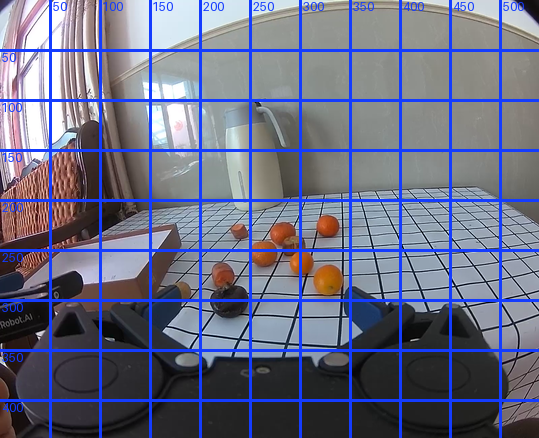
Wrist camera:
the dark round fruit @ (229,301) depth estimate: 0.26 meters
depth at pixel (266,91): 0.64 meters
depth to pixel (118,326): 0.07 meters
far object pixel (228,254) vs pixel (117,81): pixel (117,81)
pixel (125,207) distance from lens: 0.88 meters
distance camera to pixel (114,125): 0.79 meters
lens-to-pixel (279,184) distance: 0.64 meters
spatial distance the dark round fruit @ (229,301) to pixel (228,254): 0.17 meters
